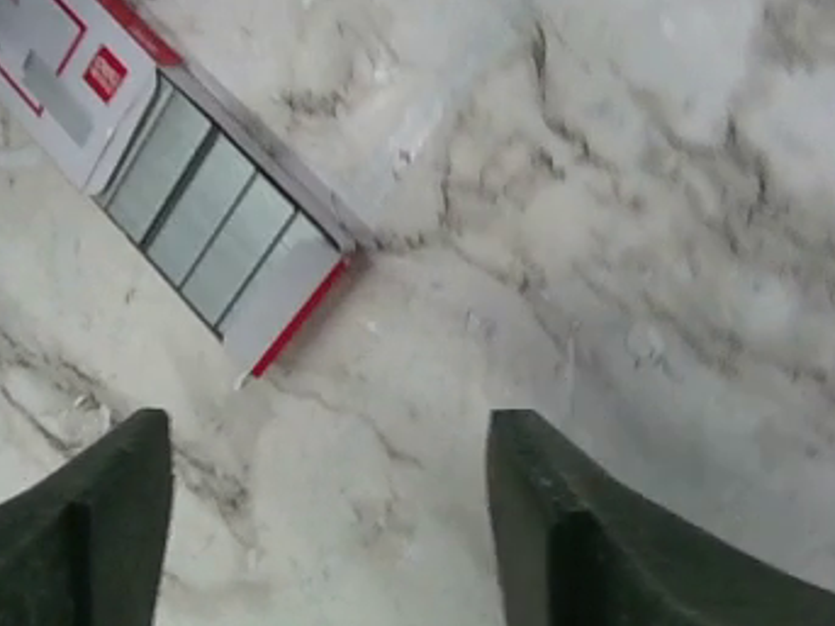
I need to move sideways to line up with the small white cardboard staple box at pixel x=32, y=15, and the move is seven centimetres to the left.
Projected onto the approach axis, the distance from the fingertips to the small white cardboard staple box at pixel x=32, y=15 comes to twelve centimetres.
